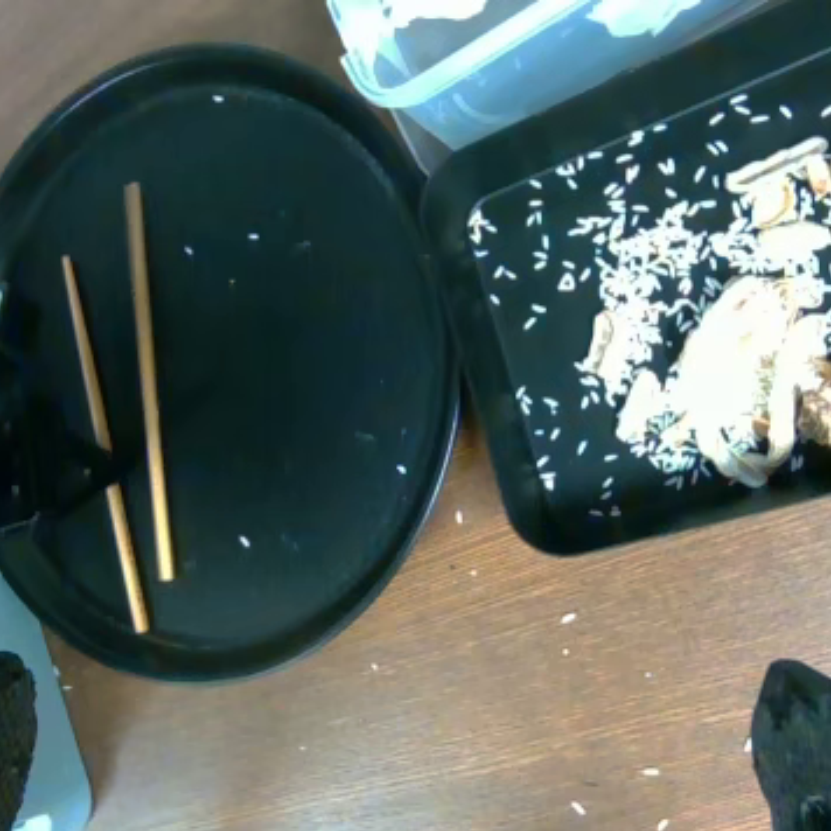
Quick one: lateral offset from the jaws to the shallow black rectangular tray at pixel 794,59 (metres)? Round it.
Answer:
right by 0.17 m
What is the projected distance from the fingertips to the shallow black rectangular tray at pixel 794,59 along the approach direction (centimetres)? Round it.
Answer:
28 cm
